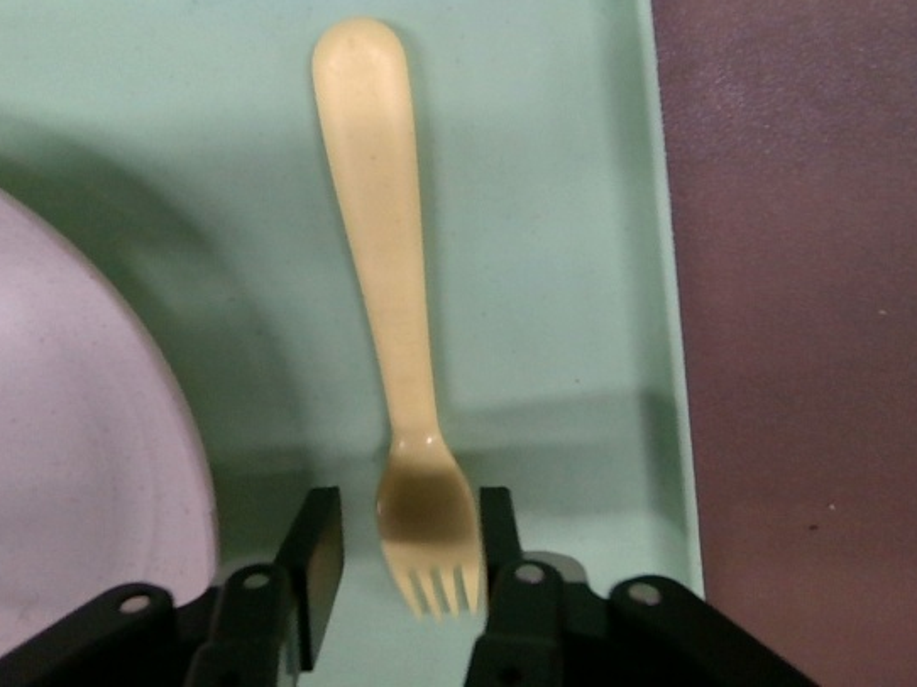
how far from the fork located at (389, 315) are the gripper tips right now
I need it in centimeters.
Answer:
That's about 5.4 centimeters.
